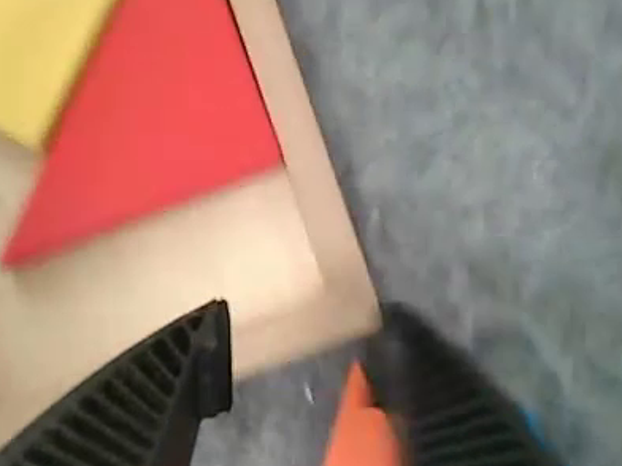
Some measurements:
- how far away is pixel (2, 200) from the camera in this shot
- 16.5 centimeters
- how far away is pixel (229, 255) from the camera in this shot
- 16.7 centimeters
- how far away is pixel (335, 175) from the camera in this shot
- 16.9 centimeters
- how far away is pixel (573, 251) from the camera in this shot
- 17.2 centimeters
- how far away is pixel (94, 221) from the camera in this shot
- 16.0 centimeters
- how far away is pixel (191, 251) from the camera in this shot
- 16.7 centimeters
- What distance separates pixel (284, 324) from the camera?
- 16.7 centimeters
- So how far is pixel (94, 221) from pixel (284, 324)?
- 5.0 centimeters
